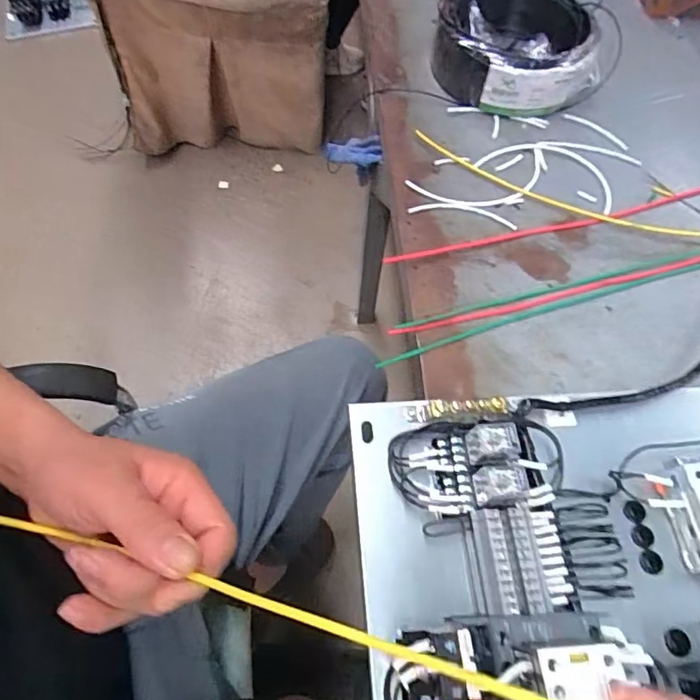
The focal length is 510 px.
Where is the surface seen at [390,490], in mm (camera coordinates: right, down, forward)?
(32, 114, 431)

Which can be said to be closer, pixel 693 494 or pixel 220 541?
pixel 220 541

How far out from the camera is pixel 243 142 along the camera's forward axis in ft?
4.594

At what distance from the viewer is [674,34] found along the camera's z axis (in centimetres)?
72.7

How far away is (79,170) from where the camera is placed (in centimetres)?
139.5

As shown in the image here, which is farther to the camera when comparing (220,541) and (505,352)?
(505,352)

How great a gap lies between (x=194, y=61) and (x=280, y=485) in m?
1.029

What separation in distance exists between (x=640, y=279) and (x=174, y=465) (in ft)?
1.584

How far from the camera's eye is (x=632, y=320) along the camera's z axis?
51.2cm

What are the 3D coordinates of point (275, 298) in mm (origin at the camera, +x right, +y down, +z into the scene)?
(-182, -127, 1217)

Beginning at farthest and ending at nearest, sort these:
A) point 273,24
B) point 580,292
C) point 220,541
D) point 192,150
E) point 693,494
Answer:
point 192,150, point 273,24, point 580,292, point 693,494, point 220,541

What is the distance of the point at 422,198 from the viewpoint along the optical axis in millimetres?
558

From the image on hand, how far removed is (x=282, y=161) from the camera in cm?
139.0

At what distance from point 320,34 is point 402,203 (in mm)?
767

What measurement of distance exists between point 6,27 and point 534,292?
77.87 inches

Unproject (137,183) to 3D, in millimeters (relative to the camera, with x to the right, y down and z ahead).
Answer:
(-585, -459, 1341)

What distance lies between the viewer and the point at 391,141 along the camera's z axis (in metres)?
0.597

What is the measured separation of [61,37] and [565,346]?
186.1 centimetres

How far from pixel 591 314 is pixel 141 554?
44.9cm

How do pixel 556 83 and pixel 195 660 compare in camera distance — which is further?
pixel 556 83

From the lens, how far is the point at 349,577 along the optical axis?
926mm

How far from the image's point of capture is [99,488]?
10.38 inches

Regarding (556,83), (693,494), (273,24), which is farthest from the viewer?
(273,24)
